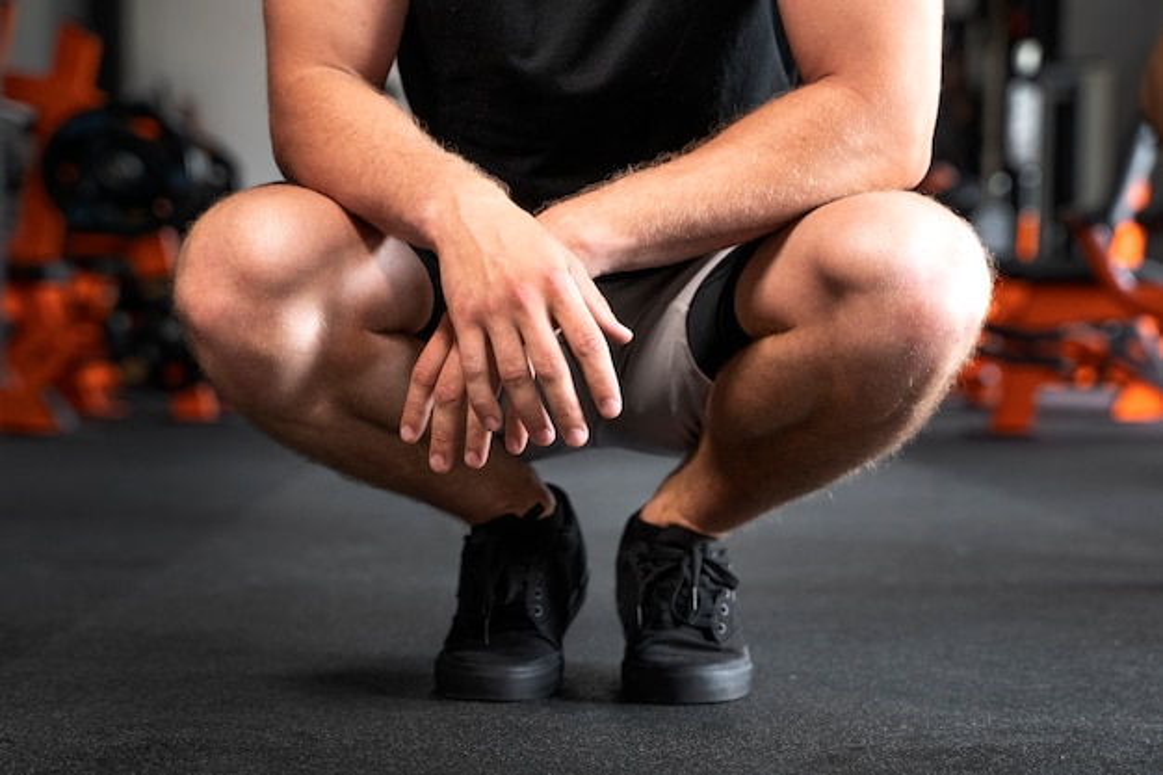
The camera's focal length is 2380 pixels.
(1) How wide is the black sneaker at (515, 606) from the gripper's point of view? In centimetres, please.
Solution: 9 centimetres
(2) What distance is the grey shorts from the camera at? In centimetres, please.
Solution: 188 centimetres
